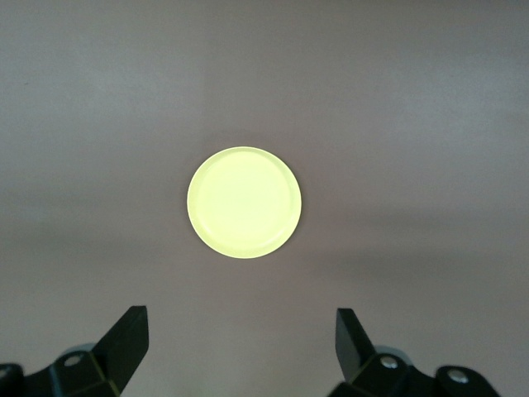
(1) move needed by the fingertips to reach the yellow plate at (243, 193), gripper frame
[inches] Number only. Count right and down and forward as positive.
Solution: [-0.9, -1.1, 14.4]
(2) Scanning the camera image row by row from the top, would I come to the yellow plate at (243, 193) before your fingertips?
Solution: yes
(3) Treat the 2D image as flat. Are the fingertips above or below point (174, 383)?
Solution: above
